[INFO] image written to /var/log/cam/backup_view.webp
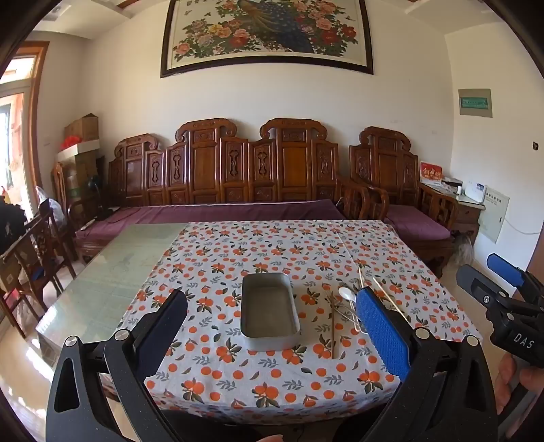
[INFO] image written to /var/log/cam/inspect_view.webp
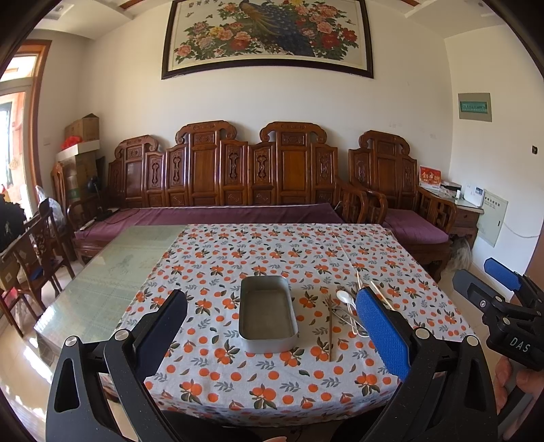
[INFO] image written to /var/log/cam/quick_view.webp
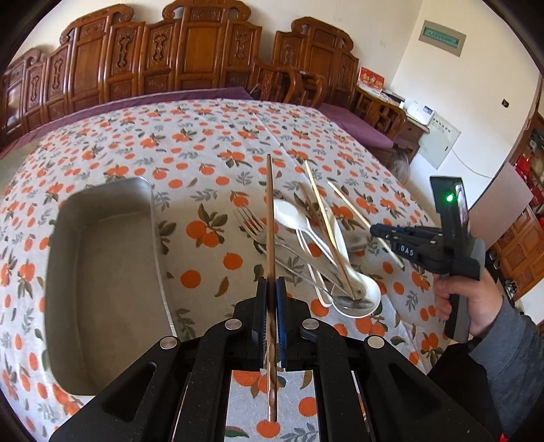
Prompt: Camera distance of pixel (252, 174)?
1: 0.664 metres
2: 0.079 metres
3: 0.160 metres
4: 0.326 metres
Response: 4

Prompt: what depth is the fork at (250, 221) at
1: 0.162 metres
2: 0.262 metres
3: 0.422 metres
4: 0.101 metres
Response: 2

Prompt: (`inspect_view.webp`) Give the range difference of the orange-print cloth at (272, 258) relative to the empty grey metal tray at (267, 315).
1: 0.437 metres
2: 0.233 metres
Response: 2

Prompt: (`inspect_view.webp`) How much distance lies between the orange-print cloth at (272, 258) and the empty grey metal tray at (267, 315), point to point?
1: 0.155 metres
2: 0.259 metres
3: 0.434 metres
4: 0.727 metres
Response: 2

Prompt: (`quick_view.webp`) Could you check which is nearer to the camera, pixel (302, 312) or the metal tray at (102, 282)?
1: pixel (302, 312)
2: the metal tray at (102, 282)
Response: 1

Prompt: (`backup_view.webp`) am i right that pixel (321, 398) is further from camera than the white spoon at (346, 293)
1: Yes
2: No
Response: 2

